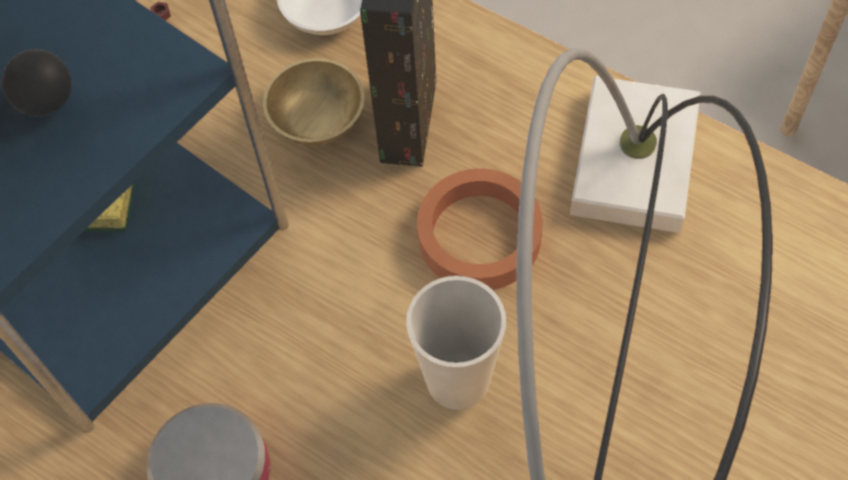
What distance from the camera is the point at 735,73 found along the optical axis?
216.2cm

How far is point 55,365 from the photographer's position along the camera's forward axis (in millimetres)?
901

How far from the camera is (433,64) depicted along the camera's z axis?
0.991 m

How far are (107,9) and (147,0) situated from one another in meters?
0.287

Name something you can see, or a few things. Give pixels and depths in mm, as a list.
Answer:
- box (400, 75): 880 mm
- bowl (313, 101): 1022 mm

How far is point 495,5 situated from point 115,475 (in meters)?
1.564

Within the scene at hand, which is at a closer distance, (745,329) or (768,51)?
(745,329)

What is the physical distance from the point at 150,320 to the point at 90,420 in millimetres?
88

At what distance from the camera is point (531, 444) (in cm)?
58.7

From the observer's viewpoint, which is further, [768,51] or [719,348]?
[768,51]

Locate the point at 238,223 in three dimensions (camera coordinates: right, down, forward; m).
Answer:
(-0.150, -0.013, 0.955)

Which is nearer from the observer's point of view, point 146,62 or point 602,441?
point 602,441

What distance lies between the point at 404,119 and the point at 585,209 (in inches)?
6.40

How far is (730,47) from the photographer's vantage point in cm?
219.0

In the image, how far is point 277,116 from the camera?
100.5cm

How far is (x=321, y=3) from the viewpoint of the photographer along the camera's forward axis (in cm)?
107.4

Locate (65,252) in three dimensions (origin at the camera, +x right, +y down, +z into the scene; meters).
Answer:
(-0.288, 0.010, 0.948)

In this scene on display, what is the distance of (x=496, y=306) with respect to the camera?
81.1 centimetres
